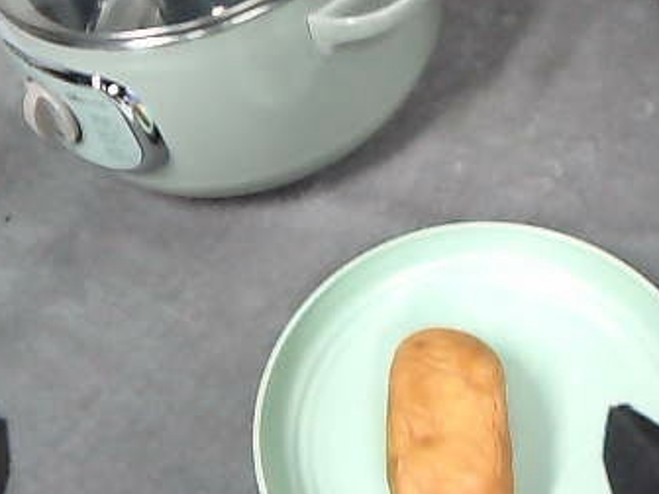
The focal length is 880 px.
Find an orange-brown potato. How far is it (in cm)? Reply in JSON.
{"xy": [452, 477], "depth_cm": 34.7}
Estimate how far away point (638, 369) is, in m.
0.398
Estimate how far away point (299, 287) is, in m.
0.477
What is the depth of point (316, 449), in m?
0.411
